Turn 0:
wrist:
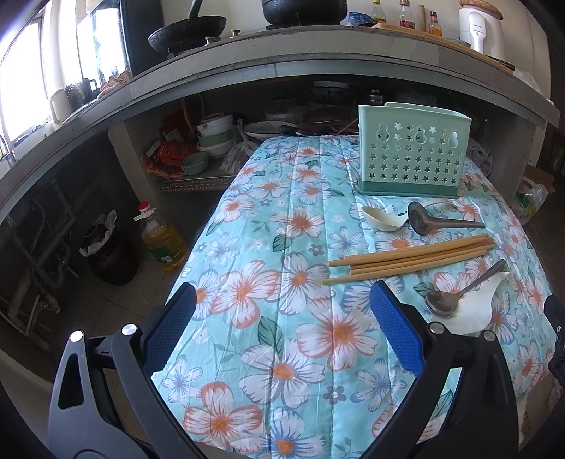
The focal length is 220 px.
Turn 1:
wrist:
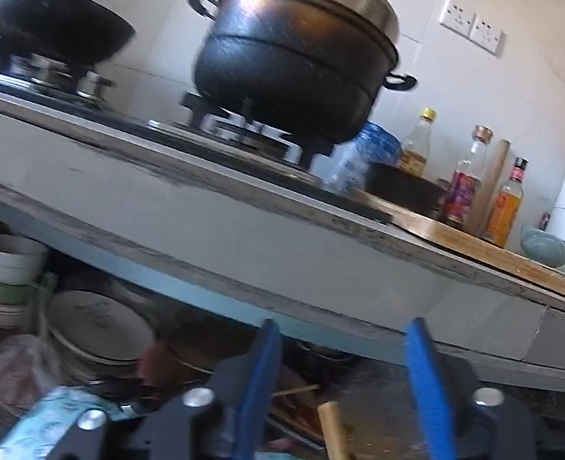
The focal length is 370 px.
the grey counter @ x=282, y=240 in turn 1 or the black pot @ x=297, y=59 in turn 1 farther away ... the black pot
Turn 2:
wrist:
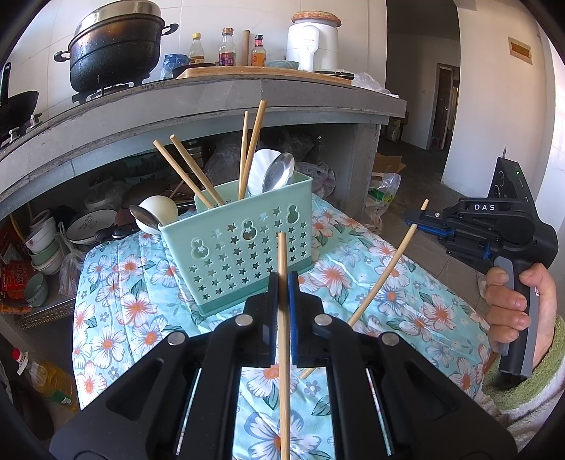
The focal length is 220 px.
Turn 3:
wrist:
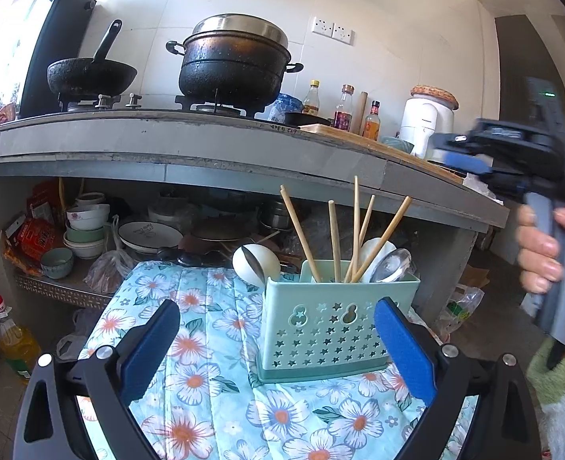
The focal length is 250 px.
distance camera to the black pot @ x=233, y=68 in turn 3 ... 0.435 m
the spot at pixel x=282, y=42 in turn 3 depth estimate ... 0.463 m
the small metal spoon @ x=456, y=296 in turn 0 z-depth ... 0.170 m
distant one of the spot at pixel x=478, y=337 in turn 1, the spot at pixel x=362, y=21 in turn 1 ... the spot at pixel x=362, y=21 in turn 1
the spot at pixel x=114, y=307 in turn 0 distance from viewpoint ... 0.728 m
